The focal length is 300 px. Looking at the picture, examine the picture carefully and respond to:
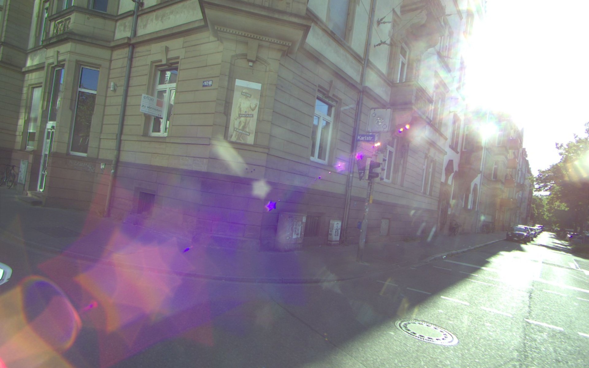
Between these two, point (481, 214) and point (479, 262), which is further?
point (481, 214)

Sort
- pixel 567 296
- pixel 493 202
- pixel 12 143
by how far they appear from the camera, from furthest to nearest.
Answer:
pixel 493 202
pixel 12 143
pixel 567 296

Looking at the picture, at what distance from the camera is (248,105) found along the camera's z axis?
300 inches

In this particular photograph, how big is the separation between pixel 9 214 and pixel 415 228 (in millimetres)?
16372

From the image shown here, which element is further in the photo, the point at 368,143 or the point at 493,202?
the point at 493,202

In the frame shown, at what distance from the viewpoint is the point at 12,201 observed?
9.33 m

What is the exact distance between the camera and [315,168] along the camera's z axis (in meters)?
9.35

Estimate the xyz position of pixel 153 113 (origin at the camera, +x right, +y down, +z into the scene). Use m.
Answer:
(-4.38, -2.35, 9.33)

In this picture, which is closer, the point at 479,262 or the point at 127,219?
the point at 127,219

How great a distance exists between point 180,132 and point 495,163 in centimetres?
3718

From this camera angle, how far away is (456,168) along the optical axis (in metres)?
22.6

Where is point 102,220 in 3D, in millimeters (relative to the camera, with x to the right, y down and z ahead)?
(-5085, 703, 7939)

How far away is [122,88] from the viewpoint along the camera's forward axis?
975 cm

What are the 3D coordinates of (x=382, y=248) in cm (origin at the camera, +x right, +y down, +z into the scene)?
(292, 183, 1024)

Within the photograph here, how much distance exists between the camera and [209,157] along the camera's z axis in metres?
7.57

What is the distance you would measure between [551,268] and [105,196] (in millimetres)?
16517

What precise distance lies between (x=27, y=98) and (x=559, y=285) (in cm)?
2205

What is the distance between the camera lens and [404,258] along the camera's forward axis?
934 centimetres

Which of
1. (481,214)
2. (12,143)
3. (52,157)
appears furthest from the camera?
(481,214)

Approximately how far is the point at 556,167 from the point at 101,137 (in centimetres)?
5212

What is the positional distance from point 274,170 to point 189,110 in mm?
2747

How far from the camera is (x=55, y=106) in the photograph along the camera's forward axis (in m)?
11.1

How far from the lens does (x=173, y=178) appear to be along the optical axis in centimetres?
812
